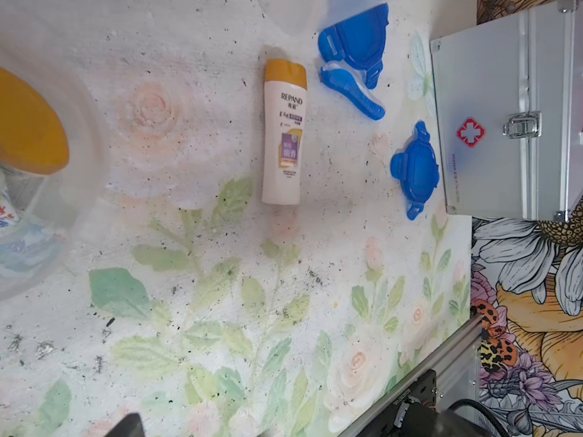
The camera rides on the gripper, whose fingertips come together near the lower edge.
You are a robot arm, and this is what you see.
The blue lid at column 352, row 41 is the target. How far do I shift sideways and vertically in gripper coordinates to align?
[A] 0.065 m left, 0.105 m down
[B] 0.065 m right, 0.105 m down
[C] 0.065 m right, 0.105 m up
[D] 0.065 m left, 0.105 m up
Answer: C
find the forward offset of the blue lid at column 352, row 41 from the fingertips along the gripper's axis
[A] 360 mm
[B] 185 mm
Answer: A
